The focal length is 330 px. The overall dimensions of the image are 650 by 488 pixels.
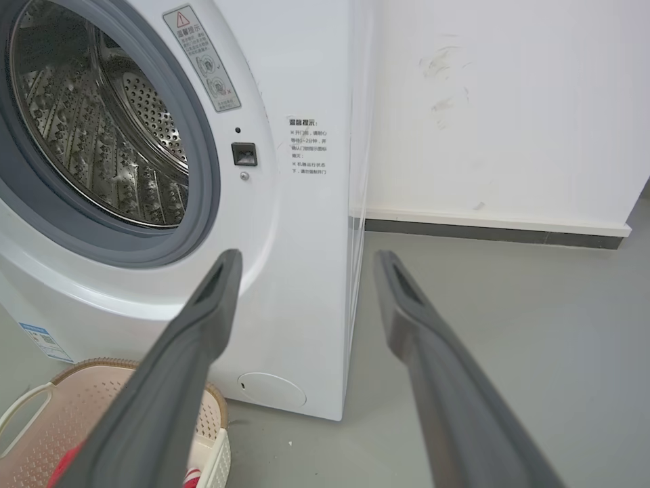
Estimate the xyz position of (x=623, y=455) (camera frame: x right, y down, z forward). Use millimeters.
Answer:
(471, 333, 527)

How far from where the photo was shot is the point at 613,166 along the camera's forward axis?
79.8 centimetres

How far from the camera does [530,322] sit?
29.13 inches

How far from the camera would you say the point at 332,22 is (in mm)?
214

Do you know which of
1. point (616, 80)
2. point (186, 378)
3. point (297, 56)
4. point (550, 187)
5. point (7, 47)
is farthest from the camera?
point (550, 187)

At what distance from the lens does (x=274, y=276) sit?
366mm

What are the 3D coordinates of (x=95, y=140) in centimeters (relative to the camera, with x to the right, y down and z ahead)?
(-47.4, -21.5, 64.5)

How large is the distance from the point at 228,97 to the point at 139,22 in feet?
0.288

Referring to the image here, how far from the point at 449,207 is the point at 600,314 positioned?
412 millimetres

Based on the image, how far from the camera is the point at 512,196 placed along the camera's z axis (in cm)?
88.6

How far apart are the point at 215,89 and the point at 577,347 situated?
805mm

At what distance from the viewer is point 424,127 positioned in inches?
32.42

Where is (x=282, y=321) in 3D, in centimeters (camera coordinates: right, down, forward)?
(-5.4, 9.6, 41.3)

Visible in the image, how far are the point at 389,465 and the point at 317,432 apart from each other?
0.406ft

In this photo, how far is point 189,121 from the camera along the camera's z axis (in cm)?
28.9

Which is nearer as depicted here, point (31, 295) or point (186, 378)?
point (186, 378)

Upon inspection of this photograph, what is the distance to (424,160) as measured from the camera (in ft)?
2.862

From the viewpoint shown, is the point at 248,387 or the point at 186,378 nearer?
the point at 186,378

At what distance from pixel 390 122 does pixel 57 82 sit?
698 mm

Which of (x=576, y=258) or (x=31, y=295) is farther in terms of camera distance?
(x=576, y=258)

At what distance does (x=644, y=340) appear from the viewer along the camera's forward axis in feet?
2.278

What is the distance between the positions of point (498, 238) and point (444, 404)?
1.003 meters

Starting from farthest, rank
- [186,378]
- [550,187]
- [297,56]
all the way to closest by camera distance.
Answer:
[550,187] → [297,56] → [186,378]
